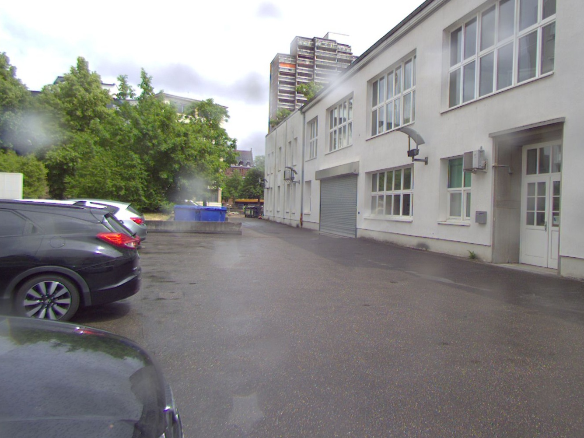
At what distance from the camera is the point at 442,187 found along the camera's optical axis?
572 inches

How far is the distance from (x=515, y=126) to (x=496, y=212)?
2.40m

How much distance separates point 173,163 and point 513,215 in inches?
815

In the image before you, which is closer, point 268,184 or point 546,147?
point 546,147

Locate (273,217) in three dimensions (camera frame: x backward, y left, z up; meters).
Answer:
(-41.62, 1.74, 0.15)

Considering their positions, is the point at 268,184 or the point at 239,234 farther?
the point at 268,184

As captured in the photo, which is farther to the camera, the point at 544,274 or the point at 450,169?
the point at 450,169

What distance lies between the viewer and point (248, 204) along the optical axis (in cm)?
5254

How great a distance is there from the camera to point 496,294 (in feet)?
39.0

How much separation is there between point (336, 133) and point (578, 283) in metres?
18.1

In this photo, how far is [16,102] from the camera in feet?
123

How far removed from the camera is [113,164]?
26245 mm

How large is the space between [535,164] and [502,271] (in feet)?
11.6

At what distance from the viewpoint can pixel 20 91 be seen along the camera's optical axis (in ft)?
124

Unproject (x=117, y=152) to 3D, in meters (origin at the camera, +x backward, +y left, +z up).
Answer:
(-26.52, 10.43, 3.84)

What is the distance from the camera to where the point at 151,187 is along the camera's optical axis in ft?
89.3

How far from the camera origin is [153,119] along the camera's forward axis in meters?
26.5

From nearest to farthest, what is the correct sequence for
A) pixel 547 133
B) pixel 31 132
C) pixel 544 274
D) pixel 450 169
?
pixel 544 274 < pixel 547 133 < pixel 450 169 < pixel 31 132

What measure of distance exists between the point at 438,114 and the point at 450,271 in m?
6.48

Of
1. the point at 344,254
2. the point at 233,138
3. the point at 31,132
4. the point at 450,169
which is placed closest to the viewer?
the point at 344,254

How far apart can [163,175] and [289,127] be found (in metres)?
12.3

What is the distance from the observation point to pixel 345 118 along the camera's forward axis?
23955 millimetres

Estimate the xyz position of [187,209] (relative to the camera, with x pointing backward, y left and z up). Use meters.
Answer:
(-23.63, 5.59, 0.48)
